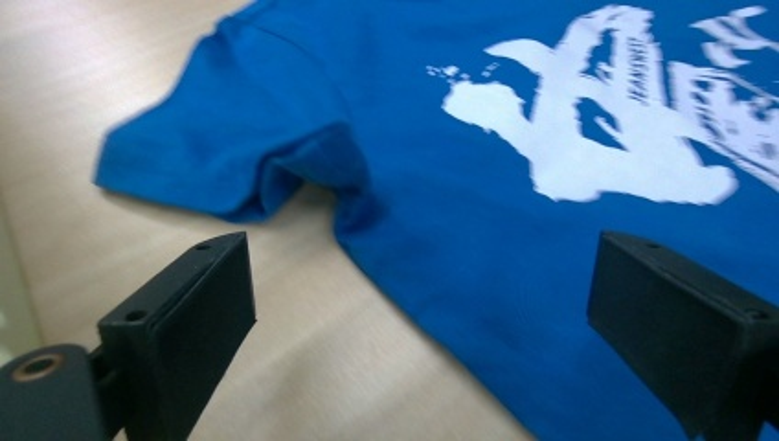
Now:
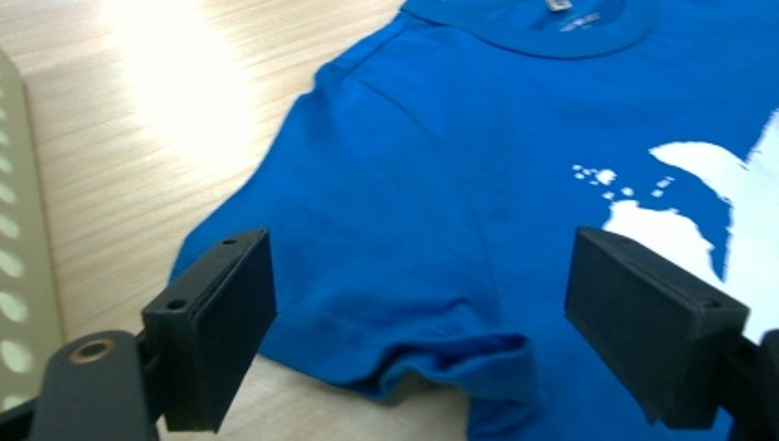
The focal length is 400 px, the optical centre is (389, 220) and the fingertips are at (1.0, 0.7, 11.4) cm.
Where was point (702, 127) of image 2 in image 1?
[523, 29]
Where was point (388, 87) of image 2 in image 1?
[279, 29]
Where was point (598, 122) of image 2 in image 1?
[445, 36]
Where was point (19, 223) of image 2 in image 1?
out of view
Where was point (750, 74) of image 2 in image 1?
out of view
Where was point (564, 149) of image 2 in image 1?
[418, 56]
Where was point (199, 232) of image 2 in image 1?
[120, 136]
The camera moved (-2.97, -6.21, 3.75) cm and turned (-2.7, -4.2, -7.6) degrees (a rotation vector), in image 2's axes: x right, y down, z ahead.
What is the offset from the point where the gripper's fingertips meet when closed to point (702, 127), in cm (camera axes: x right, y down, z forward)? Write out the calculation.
Match in image 1: (523, 29)
Lens distortion: small
Corrected for the turn = (523, 29) rotated by (2.7, 4.2, 7.6) degrees = (587, 22)
Parallax in x = 587 − 702 = -115 px
Pixels from centre = 587 − 389 = 198 px
Depth = (focal length × move right − pixels from centre × move ahead) ÷ parallax = (400 × (-2.97) − 198 × 3.75) ÷ (-115) = (-1188 − 742.5) ÷ (-115) = -1930.5 ÷ (-115) = 16.8 cm
Right of the camera ≈ 13.3 cm
Down from the camera ≈ -4.0 cm
From the fingertips = (right, down, depth) − fingertips = (13.3, -4.0, 16.8) − (1.0, 0.7, 11.4) = (12.3, -4.7, 5.4) cm
Would closing now pinch that exact spot? no
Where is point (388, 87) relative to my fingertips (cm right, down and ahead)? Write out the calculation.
Match in image 1: (279, 29)
Lens distortion: small
Corrected for the turn = (279, 29) rotated by (2.7, 4.2, 7.6) degrees = (335, -3)
Parallax in y = -3 − 87 = -90 px
Pixels from centre = -3 − 220 = -223 px
Depth = (focal length × move down − pixels from centre × move ahead) ÷ parallax = (400 × (-6.21) − (-223) × 3.75) ÷ (-90) = (-2484 − (-836.25)) ÷ (-90) = -1647.75 ÷ (-90) = 18.3 cm
Right of the camera = (x − centre x) × depth ÷ focal length = (388 − 389) × 18.3 ÷ 400 = 0.0 cm
Down from the camera = (y − centre y) × depth ÷ focal length = (87 − 220) × 18.3 ÷ 400 = -6.1 cm
From the fingertips = (right, down, depth) − fingertips = (0.0, -6.1, 18.3) − (1.0, 0.7, 11.4) = (-1.0, -6.8, 6.9) cm
Would closing now pinch that exact spot? no
